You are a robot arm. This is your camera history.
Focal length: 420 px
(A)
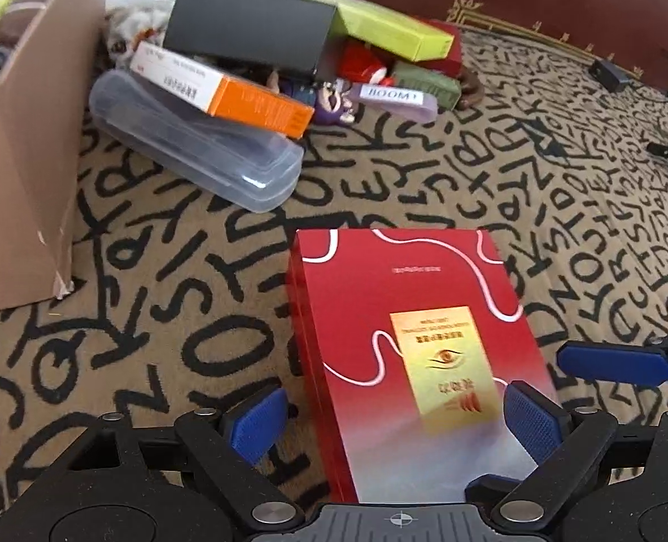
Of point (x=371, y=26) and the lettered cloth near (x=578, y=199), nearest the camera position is point (x=371, y=26).
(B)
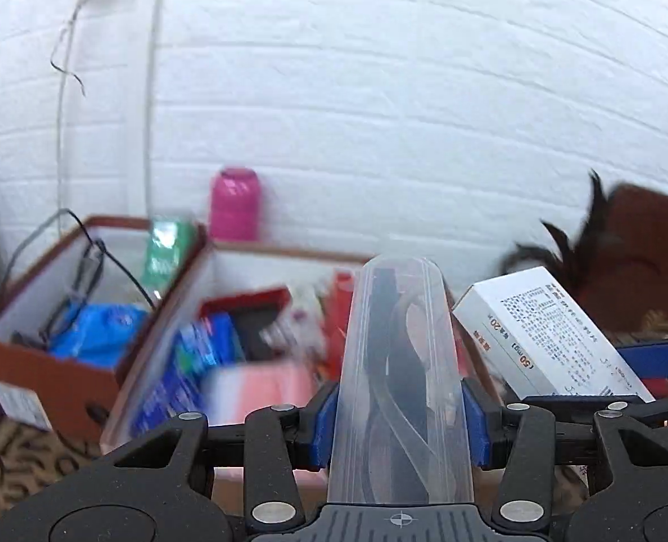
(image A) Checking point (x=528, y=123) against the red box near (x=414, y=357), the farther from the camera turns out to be point (x=528, y=123).
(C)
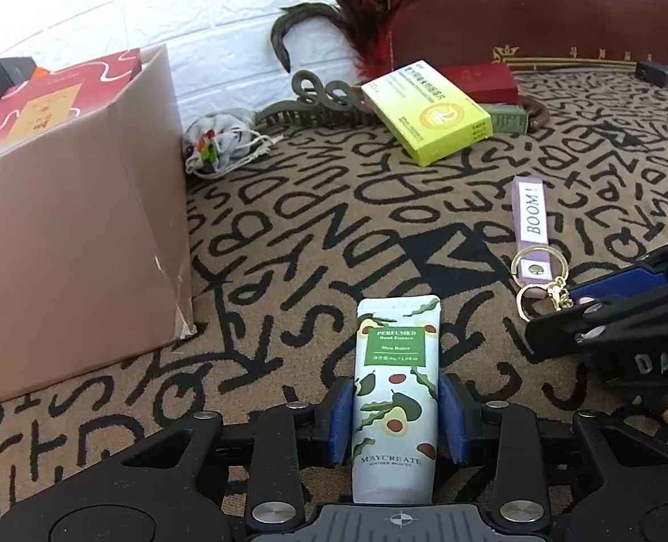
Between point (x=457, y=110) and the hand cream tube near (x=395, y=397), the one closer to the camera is the hand cream tube near (x=395, y=397).
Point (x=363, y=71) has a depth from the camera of 0.50 m.
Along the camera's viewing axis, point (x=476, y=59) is 0.53 m out.
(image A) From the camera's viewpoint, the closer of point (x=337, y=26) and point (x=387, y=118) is point (x=337, y=26).
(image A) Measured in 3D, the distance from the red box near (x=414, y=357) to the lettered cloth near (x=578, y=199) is 0.27 m.
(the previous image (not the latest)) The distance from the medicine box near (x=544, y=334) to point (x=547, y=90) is 0.44 m.
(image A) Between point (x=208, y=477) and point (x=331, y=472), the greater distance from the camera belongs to point (x=331, y=472).
